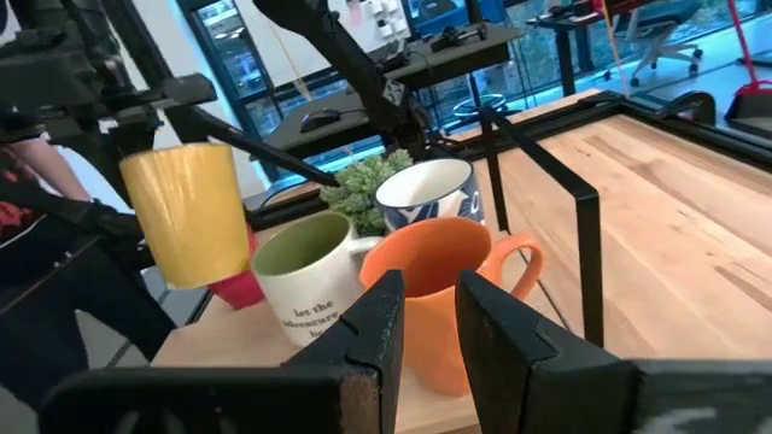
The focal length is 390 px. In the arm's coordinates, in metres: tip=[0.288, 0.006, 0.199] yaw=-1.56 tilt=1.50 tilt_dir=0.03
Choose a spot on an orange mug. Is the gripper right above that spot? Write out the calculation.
Orange mug: pixel (443, 246)
Going straight down, the gripper lands: below the picture
Offset right in the picture ≈ 0.000 m
Offset up in the picture ≈ 0.156 m
Picture right, in the arm's axes = (cos(yaw), sin(yaw)) = (cos(-1.56), sin(-1.56)) = (0.011, -1.000)
Picture up, in the arm's axes = (-sin(yaw), cos(yaw)) = (1.000, 0.011)
Move = offset right · picture right + offset up · picture up = 0.000 · (0.011, -1.000) + 0.156 · (1.000, 0.011) = (0.156, 0.002) m
Target = tip + move = (0.288, 0.006) + (0.156, 0.002) = (0.444, 0.008) m
Length of the move = √(0.156² + 0.002²) = 0.156 m
Lined up (within 0.02 m)? 0.156 ≥ 0.02, so no
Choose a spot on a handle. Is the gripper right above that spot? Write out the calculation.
Handle: pixel (519, 241)
Going straight down, the gripper lands: below the picture
Offset right in the picture ≈ 0.048 m
Offset up in the picture ≈ 0.131 m
Picture right, in the arm's axes = (cos(yaw), sin(yaw)) = (cos(-1.56), sin(-1.56)) = (0.011, -1.000)
Picture up, in the arm's axes = (-sin(yaw), cos(yaw)) = (1.000, 0.011)
Move = offset right · picture right + offset up · picture up = 0.048 · (0.011, -1.000) + 0.131 · (1.000, 0.011) = (0.132, -0.047) m
Target = tip + move = (0.288, 0.006) + (0.132, -0.047) = (0.420, -0.041) m
Length of the move = √(0.132² + (-0.047)²) = 0.140 m
Lined up (within 0.02 m)? 0.140 ≥ 0.02, so no
